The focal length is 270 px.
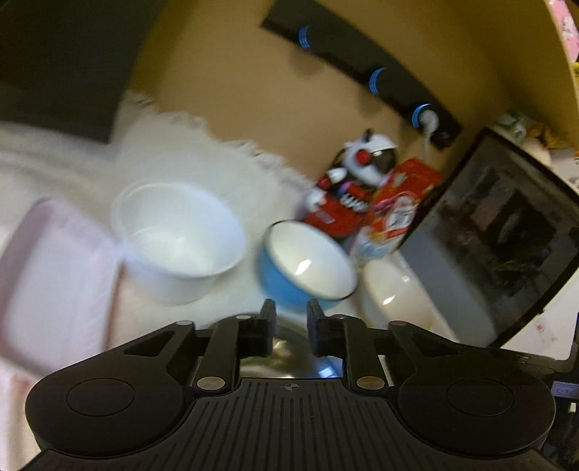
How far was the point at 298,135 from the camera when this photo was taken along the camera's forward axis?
0.482 metres

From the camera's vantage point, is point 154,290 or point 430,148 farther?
point 430,148

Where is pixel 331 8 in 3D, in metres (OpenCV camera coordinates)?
(0.068, -0.374, 0.321)

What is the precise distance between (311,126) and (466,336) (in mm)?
500

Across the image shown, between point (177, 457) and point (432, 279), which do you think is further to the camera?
point (432, 279)

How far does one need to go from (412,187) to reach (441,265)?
184 millimetres

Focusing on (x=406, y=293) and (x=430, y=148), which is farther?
(x=430, y=148)

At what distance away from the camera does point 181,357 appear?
7.5 cm

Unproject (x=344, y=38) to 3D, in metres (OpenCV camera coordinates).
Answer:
(0.090, -0.329, 0.354)

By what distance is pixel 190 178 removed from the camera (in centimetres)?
38.5

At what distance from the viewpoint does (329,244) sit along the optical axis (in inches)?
16.23

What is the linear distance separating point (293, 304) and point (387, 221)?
0.827ft

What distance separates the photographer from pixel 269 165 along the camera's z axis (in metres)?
0.490

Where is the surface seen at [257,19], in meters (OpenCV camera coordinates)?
(-0.050, -0.344, 0.324)

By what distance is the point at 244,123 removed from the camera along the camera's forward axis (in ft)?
1.451

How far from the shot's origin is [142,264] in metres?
0.219

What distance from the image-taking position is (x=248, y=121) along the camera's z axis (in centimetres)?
44.1

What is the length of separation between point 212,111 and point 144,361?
43.6 cm

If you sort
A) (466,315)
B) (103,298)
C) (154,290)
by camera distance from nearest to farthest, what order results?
(103,298), (154,290), (466,315)

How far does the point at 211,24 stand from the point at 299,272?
418 mm

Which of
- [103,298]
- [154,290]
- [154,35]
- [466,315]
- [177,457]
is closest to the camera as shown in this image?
[177,457]

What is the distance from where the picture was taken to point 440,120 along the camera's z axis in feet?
1.614
